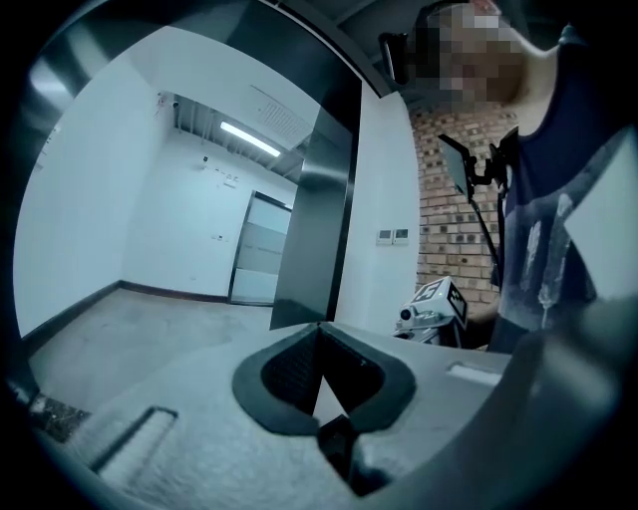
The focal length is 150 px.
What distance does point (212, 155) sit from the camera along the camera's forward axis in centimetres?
257.8

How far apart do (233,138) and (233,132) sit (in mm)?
702

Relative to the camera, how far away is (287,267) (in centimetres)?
84.6

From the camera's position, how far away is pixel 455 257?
660mm

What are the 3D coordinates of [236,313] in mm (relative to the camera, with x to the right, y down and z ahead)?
(-1587, 1188, 2521)

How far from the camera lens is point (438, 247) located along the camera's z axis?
0.739 metres

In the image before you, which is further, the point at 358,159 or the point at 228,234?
the point at 228,234

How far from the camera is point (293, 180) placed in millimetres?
3903

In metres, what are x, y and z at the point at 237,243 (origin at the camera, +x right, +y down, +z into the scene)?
(-1.799, -0.163, 3.032)

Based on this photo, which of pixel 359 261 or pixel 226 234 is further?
pixel 226 234

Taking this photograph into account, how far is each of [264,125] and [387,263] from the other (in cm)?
218.6

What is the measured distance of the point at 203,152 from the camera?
244.2 cm

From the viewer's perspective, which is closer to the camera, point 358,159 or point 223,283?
point 358,159

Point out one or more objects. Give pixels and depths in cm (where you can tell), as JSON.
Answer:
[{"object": "brick wall", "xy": [449, 209], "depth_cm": 71.9}, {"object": "steel column", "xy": [314, 228]}]

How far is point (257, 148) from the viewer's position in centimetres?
283.1

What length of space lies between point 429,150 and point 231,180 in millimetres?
3558

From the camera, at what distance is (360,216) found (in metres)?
0.686

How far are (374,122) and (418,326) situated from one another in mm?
1183
